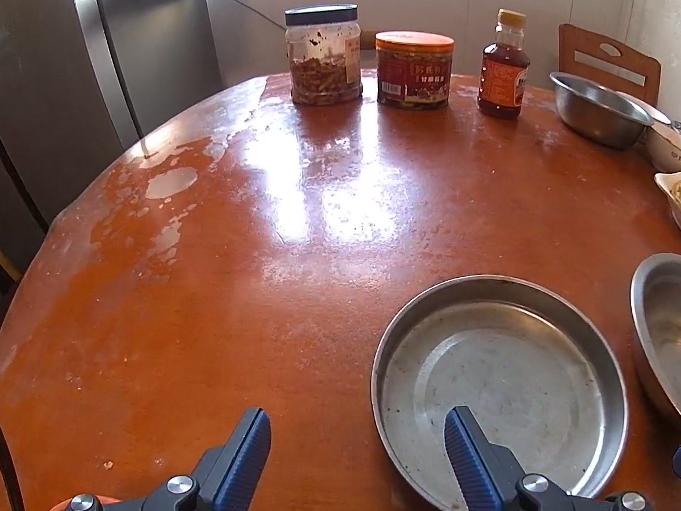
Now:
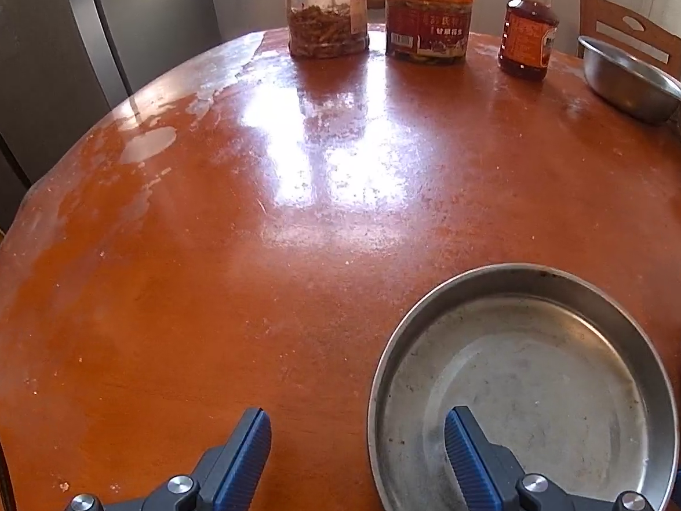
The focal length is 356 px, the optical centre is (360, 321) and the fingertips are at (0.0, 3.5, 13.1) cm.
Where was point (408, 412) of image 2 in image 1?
[401, 388]
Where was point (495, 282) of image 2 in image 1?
[465, 291]
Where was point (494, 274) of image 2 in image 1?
[463, 283]
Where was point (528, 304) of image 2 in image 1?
[495, 307]
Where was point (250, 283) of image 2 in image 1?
[272, 297]
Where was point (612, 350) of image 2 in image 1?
[567, 340]
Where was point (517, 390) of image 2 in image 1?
[487, 372]
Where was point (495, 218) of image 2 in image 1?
[469, 242]
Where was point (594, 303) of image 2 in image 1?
[550, 304]
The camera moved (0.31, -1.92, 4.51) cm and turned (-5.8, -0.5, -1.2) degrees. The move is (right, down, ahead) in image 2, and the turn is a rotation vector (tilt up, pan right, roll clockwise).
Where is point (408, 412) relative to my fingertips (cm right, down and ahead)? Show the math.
Same point in image 1: (401, 388)
Lens distortion: small
Corrected for the turn = (401, 388) rotated by (5.8, 0.5, 1.2) degrees = (403, 352)
Shift in y = 352 - 412 = -60 px
Pixels from centre = 352 - 321 = 31 px
Depth = (focal length * move down - pixels from centre * move ahead) / shift = (356 * (-1.92) - 31 * 4.51) / (-60) = (-683.52 - 139.81) / (-60) = -823.33 / (-60) = 13.7 cm
Right of the camera = (x - centre x) * depth / focal length = (408 - 360) * 13.7 / 356 = 1.8 cm
Down from the camera = (y - centre y) * depth / focal length = (412 - 321) * 13.7 / 356 = 3.5 cm
From the fingertips = (right, down, depth) - fingertips = (1.8, 3.5, 13.7) - (0.0, 3.5, 13.1) = (1.8, 0.0, 0.6) cm
Would closing now pinch that exact spot? maybe
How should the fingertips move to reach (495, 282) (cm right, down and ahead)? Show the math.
Same point in image 1: (465, 291)
Lens distortion: small
Corrected for the turn = (465, 291) rotated by (5.8, 0.5, 1.2) degrees = (471, 256)
Shift in y = 256 - 282 = -26 px
Pixels from centre = 256 - 321 = -65 px
Depth = (focal length * move down - pixels from centre * move ahead) / shift = (356 * (-1.92) - (-65) * 4.51) / (-26) = (-683.52 - (-293.15)) / (-26) = -390.37 / (-26) = 15.0 cm
Right of the camera ≈ 6.0 cm
Down from the camera ≈ -1.7 cm
From the fingertips = (right, down, depth) - fingertips = (6.0, -1.7, 15.0) - (0.0, 3.5, 13.1) = (6.0, -5.2, 1.9) cm
Would closing now pinch that exact spot? no
